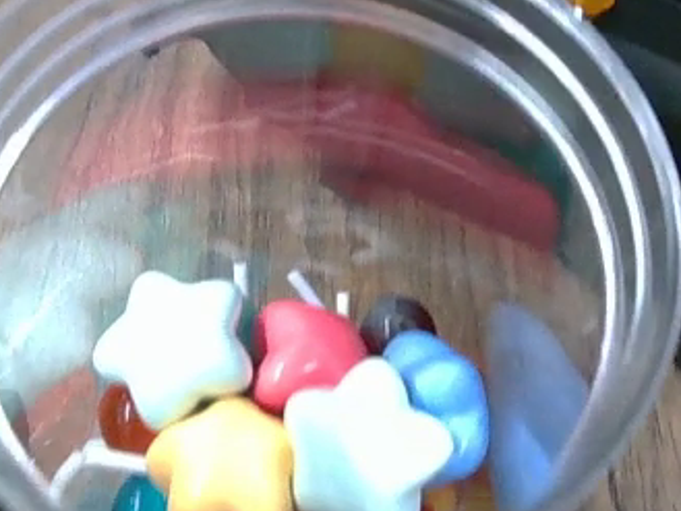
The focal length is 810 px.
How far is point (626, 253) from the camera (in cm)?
7.4
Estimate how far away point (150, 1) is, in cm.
8.5
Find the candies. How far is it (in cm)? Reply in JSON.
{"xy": [303, 418], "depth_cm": 11.6}
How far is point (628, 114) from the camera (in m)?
0.075
